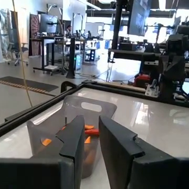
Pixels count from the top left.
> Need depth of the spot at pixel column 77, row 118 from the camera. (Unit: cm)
9.9 centimeters or so.
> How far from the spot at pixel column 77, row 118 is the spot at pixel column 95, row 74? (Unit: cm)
approx 394.6 centimeters
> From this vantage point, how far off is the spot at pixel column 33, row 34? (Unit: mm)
The depth is 4548 millimeters.
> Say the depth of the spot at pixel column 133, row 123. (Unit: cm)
The spot at pixel column 133, row 123 sits about 51.8 centimeters away.
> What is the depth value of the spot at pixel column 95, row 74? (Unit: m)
Close to 4.016 meters.
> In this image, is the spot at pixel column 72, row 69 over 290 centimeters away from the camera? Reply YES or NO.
YES
